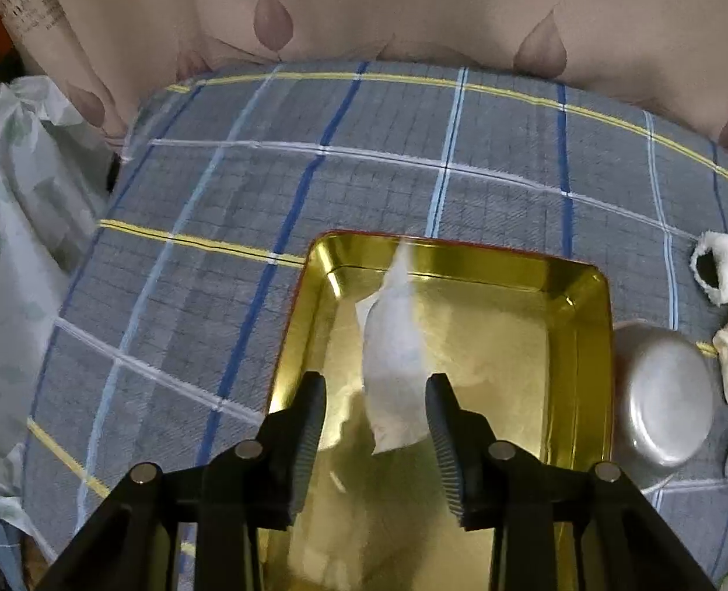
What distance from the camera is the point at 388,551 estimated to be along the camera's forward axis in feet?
0.562

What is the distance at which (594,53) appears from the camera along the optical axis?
229mm

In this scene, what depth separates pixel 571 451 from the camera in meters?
0.174

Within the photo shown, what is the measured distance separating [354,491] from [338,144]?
264mm

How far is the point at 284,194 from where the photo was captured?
0.274m

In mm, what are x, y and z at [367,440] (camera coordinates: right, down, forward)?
(2, 85, 197)

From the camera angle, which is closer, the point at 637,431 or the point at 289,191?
the point at 637,431

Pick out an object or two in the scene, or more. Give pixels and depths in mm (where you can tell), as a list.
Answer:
- gold tray (602, 327): 167 mm
- metal bowl (664, 403): 146 mm
- white packet (392, 373)

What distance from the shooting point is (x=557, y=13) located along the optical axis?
20.9 cm

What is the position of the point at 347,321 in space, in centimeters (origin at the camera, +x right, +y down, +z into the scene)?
(-1.0, 1.6, 22.5)

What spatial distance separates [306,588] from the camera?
0.164 meters

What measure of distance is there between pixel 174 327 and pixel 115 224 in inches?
5.77

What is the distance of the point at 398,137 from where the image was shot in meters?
0.284

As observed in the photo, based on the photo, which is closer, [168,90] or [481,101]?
[481,101]

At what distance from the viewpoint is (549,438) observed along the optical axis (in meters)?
0.185

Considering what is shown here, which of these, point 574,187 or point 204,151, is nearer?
point 574,187

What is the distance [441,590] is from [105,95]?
59.0 centimetres

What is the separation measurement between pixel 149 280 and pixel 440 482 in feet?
0.863
